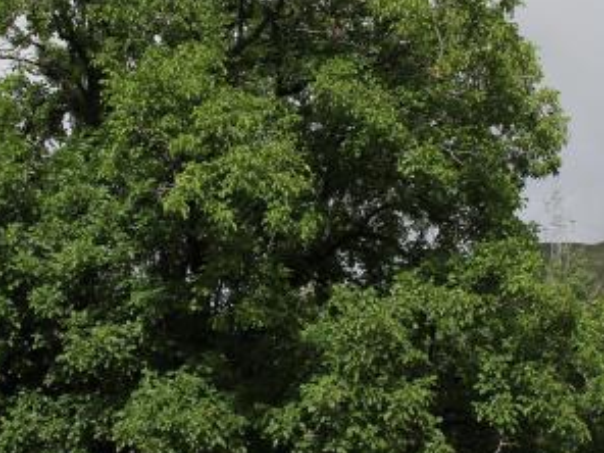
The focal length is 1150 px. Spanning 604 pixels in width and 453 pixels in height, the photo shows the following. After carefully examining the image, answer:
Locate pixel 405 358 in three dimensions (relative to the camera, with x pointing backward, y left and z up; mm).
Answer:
(-19278, -1694, -2172)

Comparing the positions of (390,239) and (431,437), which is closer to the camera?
(431,437)

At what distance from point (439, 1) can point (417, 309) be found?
6238mm

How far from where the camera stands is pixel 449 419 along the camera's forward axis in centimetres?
2279

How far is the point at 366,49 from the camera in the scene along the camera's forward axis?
77.1 feet

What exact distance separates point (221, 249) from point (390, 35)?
241 inches

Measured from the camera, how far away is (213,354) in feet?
70.8

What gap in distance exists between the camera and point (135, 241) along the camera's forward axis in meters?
21.0

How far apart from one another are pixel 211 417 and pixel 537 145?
30.5 ft

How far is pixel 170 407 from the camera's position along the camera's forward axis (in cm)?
1964

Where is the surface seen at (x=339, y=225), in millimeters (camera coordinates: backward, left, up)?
(-24459, -788, 26)

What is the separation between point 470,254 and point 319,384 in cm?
464

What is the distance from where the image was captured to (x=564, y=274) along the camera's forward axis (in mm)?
40453

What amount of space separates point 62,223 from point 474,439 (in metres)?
9.51

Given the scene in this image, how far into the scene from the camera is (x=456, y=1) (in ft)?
73.2

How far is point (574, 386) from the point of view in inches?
858

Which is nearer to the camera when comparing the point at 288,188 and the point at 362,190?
the point at 288,188

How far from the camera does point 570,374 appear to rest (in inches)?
858

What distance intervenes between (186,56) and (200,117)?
5.81ft

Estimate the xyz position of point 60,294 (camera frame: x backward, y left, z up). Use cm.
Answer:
(-2089, 442, -125)
